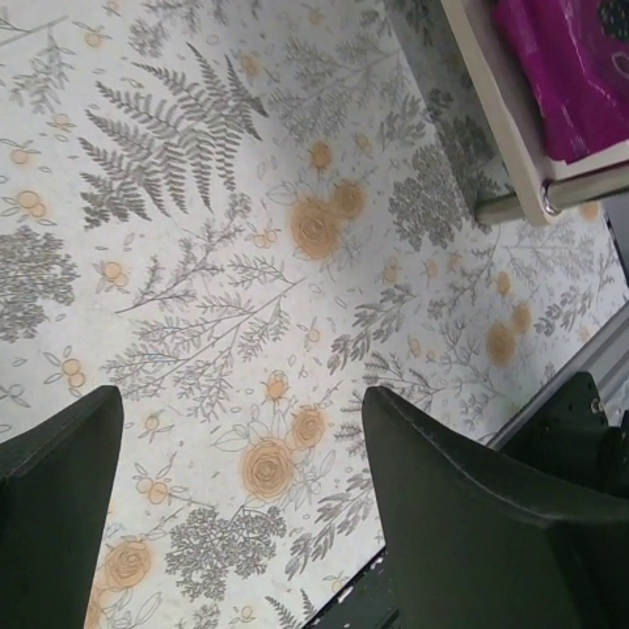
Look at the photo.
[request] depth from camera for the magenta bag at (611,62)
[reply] 39.1 cm.
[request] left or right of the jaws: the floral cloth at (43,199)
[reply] Pretty sure it's left.
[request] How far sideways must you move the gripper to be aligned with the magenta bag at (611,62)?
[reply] 25.3 cm to the right to line up with the magenta bag at (611,62).
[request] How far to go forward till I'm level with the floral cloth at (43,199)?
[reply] The floral cloth at (43,199): 17.2 cm.
